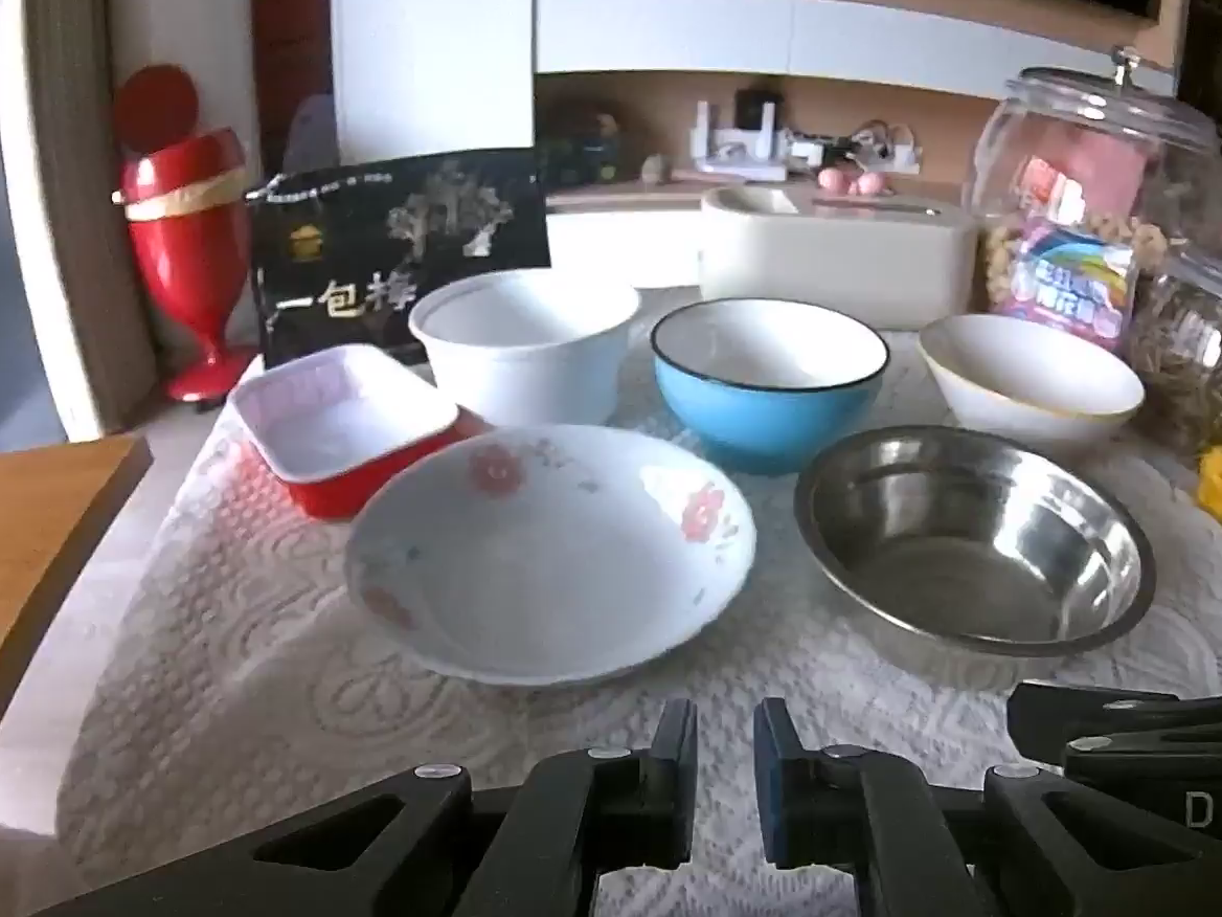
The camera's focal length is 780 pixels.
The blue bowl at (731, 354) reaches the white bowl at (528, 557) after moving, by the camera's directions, 103 mm left, 128 mm down and 117 mm back.
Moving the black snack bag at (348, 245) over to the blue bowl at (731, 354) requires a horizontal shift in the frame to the right.
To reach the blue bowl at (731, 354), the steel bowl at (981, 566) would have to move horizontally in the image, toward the left.
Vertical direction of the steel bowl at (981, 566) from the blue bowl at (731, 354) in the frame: down
